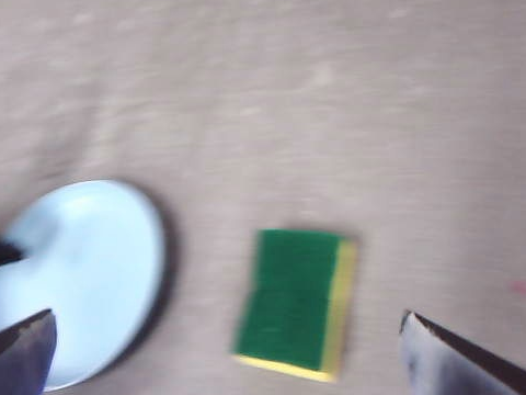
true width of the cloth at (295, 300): 7 cm
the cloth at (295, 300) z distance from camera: 35 cm
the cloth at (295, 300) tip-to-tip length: 11 cm
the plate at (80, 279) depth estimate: 47 cm
